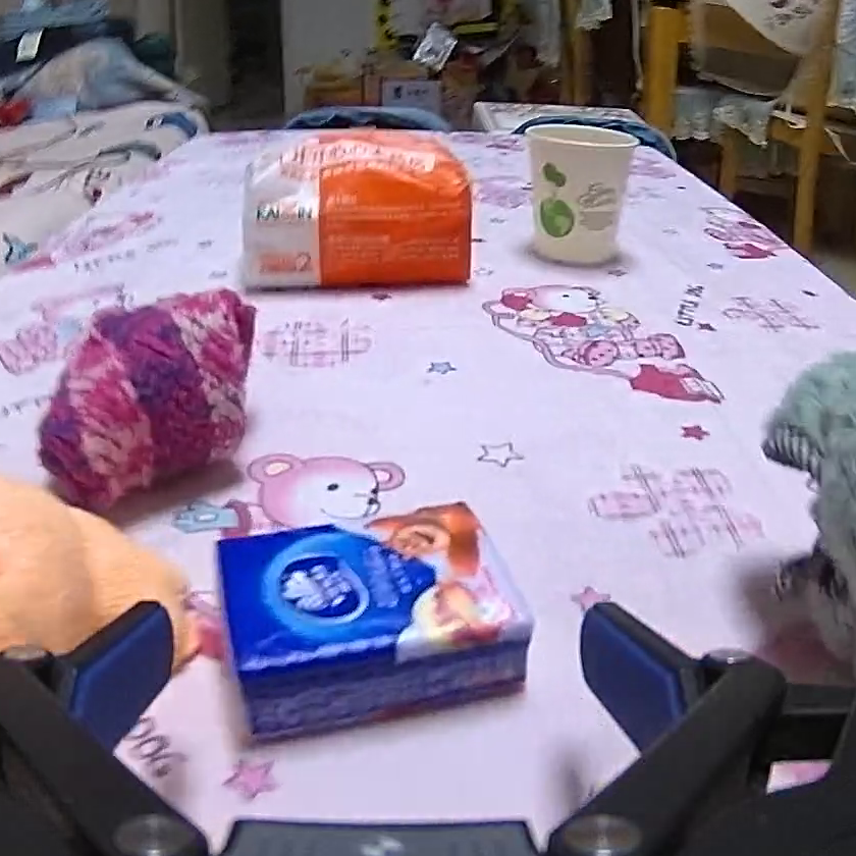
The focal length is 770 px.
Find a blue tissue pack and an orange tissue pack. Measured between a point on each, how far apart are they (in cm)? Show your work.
Blue tissue pack: pixel (373, 619), depth ≈ 15.2 cm
Orange tissue pack: pixel (359, 216), depth ≈ 35.2 cm
Offset in the image plane ≈ 14.1 cm
Depth offset = 35.2 - 15.2 = 20.0 cm
Total distance = √(offset in the image plane² + depth offset²) = √(14.1² + 20.0²) = 24.5 cm
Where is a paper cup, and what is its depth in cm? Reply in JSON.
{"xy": [577, 191], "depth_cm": 38.3}
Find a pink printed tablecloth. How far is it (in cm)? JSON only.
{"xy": [588, 384], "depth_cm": 28.9}
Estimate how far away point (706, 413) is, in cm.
26.9
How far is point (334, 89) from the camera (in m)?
3.414
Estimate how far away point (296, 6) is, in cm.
329.7
